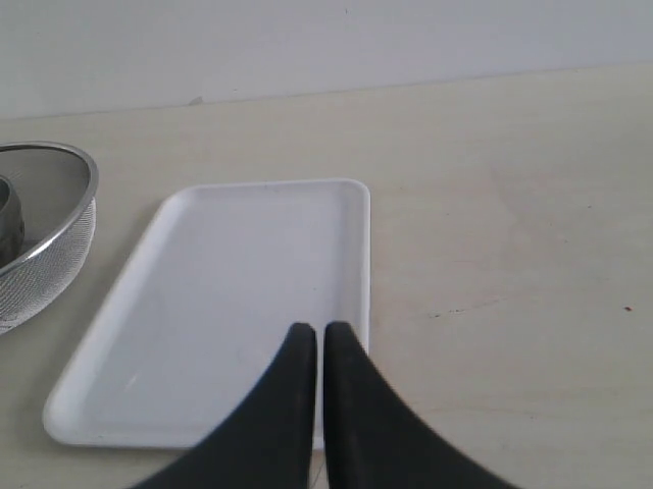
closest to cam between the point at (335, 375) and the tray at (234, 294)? The point at (335, 375), it seems.
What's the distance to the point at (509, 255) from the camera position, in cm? It's roughly 37.2 centimetres from the lens.
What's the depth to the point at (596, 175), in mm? Roughly 434 millimetres from the viewpoint.
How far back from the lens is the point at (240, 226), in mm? Looks like 434 millimetres.
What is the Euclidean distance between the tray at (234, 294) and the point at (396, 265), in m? I get 0.122 metres.
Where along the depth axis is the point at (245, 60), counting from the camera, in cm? The point at (245, 60) sits about 59.9 centimetres away.
